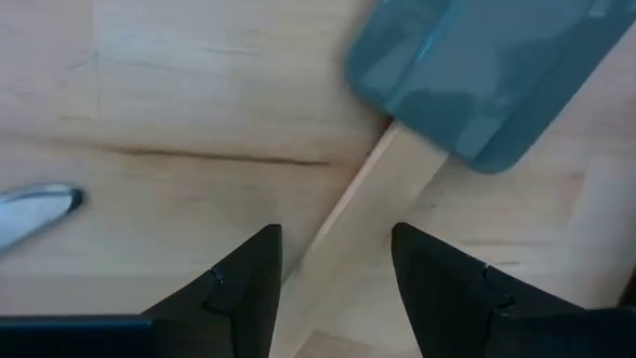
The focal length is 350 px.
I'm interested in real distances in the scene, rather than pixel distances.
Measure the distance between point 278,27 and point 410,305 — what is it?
0.079m

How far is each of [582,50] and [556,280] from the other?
3.20 inches

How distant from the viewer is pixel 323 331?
12.2cm

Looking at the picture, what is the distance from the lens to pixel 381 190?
0.103m

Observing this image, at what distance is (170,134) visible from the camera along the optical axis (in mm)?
91

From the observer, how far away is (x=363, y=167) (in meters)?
0.102

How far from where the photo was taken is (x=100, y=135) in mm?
89

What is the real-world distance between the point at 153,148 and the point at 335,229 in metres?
0.056

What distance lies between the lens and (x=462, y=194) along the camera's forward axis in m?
0.110

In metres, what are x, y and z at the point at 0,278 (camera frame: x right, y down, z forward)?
(-0.091, 0.029, 0.099)

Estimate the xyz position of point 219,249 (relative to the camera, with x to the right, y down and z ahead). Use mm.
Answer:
(-30, 21, 105)

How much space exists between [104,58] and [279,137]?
0.151 feet

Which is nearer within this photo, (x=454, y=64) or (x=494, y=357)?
(x=494, y=357)

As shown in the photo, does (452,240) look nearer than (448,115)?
No

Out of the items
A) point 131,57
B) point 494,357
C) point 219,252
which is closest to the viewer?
point 494,357

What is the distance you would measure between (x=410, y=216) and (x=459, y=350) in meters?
0.045

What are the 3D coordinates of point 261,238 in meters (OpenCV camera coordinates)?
(-0.015, 0.016, 0.092)

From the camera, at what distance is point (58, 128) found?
87 millimetres

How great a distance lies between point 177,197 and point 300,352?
70mm

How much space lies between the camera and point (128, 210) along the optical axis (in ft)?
0.318

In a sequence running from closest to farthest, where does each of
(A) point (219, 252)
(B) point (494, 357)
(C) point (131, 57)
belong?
(B) point (494, 357), (C) point (131, 57), (A) point (219, 252)

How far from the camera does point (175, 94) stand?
3.47 inches

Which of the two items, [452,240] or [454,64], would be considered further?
[452,240]
